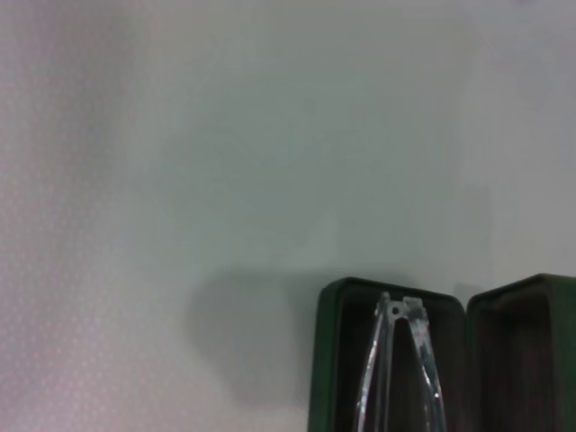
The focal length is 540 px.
The surface at (301,72) is at a depth of 0.231m.
Of the surface at (559,111) and the surface at (121,311), the one nearer the lens is the surface at (121,311).
Measured from the camera, the farther of the surface at (369,162) and the surface at (108,230) is the surface at (369,162).
As far as I can tell, the surface at (253,216) is 0.206m from the camera.
Measured in 3D, the distance from the surface at (121,311) to the surface at (301,72) is 0.122m.
The surface at (246,89) lies at roughly 0.217m from the camera.
Taking depth into account, the surface at (108,230) and the surface at (369,162) are 0.113m apart.
